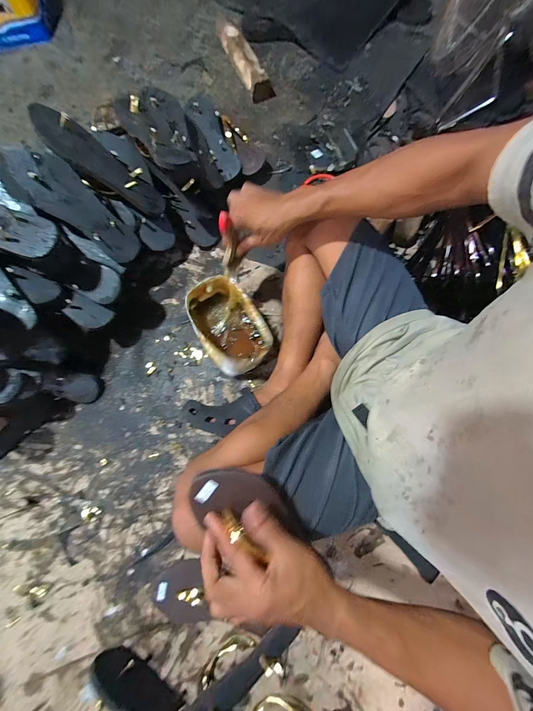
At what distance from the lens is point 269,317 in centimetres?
65.1

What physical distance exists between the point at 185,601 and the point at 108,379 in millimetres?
458

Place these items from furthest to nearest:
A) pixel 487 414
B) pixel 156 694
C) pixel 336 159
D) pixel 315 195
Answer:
pixel 336 159, pixel 156 694, pixel 315 195, pixel 487 414

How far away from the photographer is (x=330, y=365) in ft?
1.69

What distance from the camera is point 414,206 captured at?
35.3cm

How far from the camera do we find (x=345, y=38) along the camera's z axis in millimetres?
1037

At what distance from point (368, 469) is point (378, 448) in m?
0.04

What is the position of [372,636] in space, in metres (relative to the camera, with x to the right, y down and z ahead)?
(0.104, 0.275, 0.261)

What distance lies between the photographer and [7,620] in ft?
1.68

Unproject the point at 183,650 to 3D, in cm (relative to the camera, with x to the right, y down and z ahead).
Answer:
(-16.3, 58.1, 52.5)

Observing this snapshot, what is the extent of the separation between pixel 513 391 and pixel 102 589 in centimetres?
75.9

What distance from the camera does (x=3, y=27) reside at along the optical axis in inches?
30.20

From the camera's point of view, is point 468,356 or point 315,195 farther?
point 315,195

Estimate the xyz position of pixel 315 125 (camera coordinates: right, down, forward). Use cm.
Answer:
(13.4, -63.2, 73.3)

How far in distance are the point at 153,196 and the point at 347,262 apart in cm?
43.4

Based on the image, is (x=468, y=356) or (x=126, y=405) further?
(x=126, y=405)

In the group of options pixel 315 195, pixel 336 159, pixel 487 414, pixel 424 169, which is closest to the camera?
pixel 487 414

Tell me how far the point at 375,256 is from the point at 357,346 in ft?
0.51

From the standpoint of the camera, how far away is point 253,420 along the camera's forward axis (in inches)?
17.38

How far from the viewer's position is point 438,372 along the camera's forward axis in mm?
310

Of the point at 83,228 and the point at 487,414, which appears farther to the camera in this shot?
the point at 83,228

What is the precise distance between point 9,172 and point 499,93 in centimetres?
115.3

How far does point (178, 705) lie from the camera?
1.576 feet
